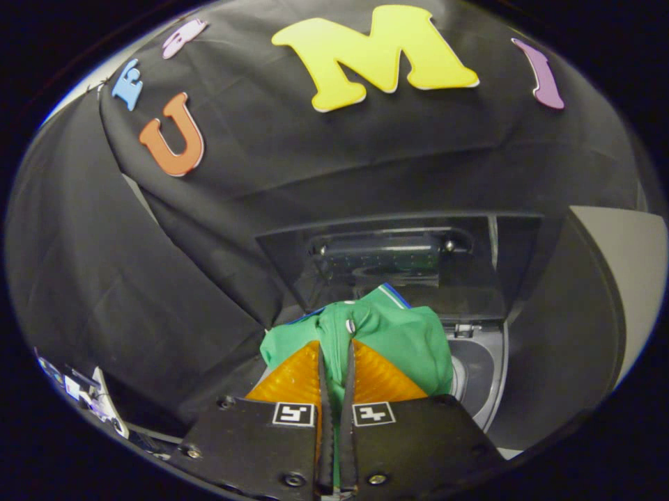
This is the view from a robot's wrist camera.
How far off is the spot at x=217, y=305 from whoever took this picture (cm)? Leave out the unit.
94.6
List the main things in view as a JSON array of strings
["gripper fingers", "green garment", "washing machine", "raised lid", "colorful letters", "black cloth backdrop"]
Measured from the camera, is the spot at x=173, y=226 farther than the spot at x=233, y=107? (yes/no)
yes
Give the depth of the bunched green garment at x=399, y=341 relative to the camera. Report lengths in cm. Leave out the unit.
12.7
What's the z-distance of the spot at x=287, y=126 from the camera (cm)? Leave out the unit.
44.9
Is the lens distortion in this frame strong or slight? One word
Strong
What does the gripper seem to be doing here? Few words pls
Loading or unloading laundry
